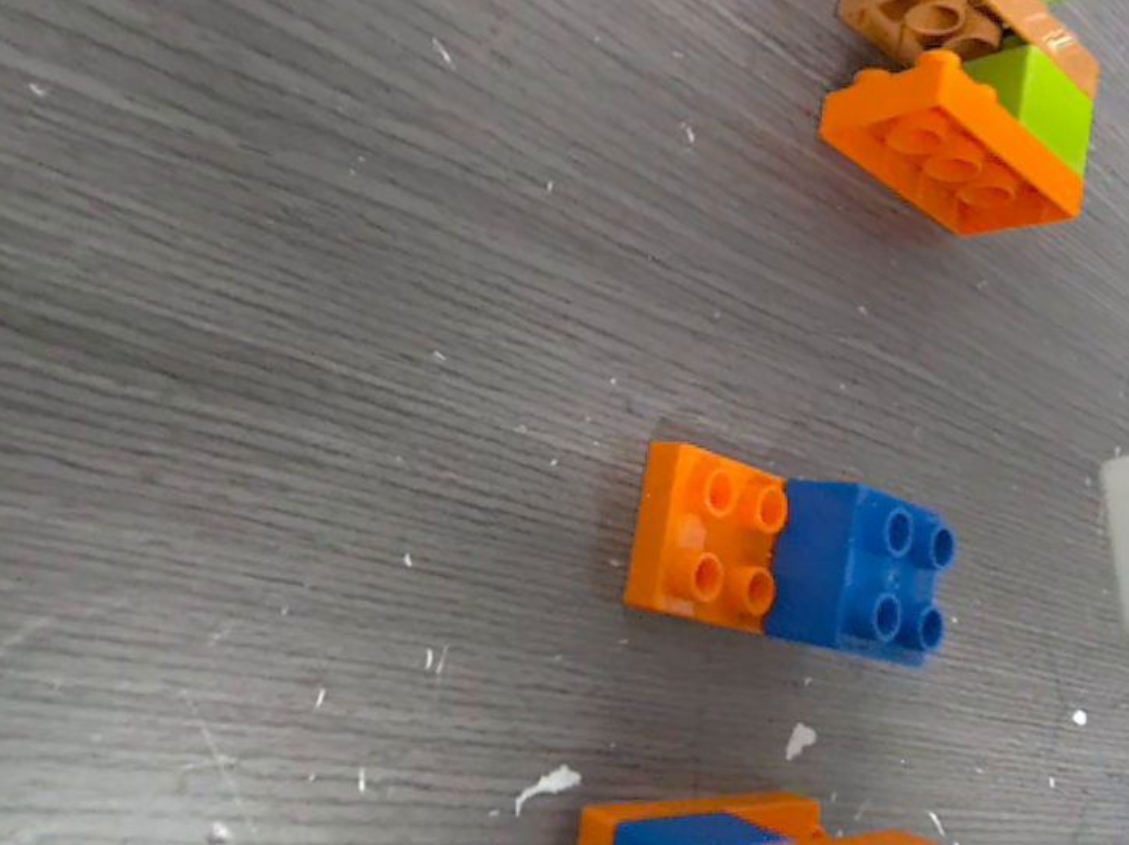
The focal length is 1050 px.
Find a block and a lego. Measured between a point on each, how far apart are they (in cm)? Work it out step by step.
Block: pixel (937, 138), depth ~ 24.0 cm
Lego: pixel (706, 503), depth ~ 20.7 cm
Offset across the image ~ 9.7 cm
Depth offset = 24.0 - 20.7 = 3.3 cm
Total distance = sqrt(offset across the image**2 + depth offset**2) = sqrt(9.7**2 + 3.3**2) = 10.2 cm
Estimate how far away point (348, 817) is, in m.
0.175
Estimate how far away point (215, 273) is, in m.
0.160
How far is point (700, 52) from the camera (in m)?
0.223
